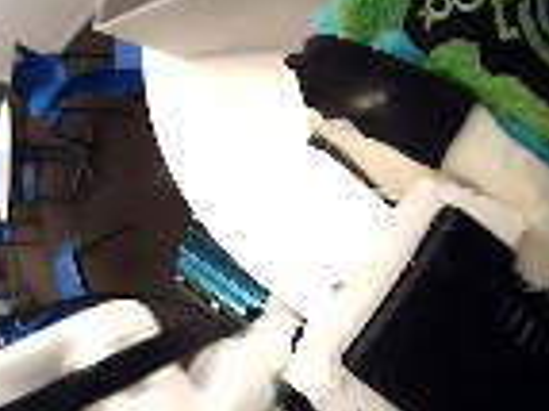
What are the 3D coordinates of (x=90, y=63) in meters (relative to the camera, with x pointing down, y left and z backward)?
(-1.597, 1.818, -2.587)

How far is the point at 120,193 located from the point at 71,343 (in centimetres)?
222.2

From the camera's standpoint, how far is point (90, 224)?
2422mm

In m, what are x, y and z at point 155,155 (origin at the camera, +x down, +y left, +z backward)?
(-0.370, 0.797, -1.910)

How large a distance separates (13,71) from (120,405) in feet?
6.666

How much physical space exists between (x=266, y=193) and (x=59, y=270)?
2077 millimetres

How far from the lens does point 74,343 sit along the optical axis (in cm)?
17.6

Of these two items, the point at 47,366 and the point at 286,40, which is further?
the point at 286,40

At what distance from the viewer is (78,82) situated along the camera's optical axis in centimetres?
78.7

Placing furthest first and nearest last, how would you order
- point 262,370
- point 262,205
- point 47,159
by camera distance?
1. point 47,159
2. point 262,205
3. point 262,370

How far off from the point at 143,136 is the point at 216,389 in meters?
2.088

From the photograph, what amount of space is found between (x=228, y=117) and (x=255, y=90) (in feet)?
0.187

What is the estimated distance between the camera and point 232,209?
1.393ft

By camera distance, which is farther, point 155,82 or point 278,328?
point 155,82

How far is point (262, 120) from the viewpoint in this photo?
1.311 feet

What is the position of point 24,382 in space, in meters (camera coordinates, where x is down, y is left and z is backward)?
(0.117, 0.182, -0.134)

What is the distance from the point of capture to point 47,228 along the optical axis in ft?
10.248

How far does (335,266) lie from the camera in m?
0.338

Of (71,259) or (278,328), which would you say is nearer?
(278,328)

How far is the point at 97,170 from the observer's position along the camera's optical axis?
2346 millimetres

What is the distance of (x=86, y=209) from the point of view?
247.1 centimetres

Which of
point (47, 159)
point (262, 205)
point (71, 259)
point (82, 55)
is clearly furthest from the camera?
point (47, 159)

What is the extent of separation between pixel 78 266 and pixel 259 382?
1814 millimetres
